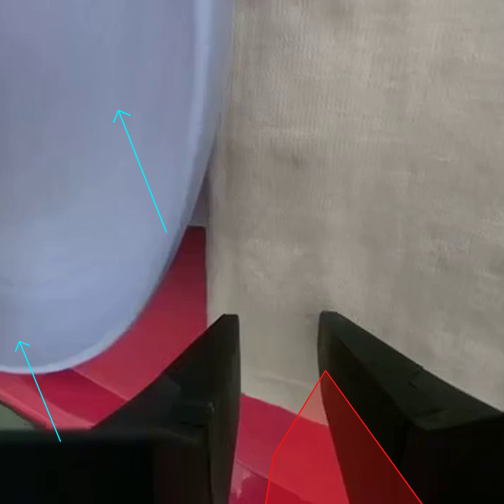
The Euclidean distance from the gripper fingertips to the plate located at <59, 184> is 8cm.
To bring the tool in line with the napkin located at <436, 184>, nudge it right.
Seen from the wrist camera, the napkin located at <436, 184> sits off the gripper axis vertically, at 4cm up.
